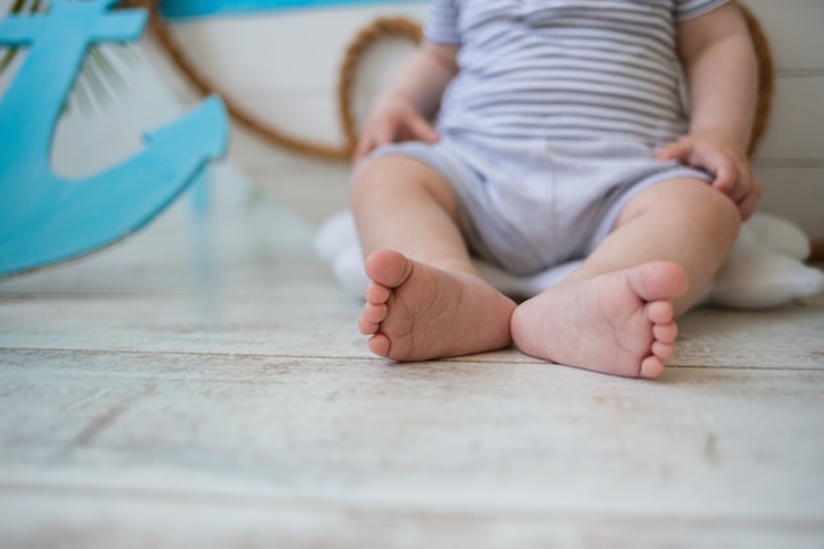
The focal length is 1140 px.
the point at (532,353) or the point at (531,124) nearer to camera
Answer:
The point at (532,353)
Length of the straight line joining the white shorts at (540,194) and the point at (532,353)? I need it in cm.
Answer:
18.9 cm
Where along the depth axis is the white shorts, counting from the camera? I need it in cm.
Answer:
86.3 cm
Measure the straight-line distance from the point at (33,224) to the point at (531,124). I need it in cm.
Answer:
42.0 cm
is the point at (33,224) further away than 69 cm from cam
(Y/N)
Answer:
Y
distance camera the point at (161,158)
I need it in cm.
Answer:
98.4 cm
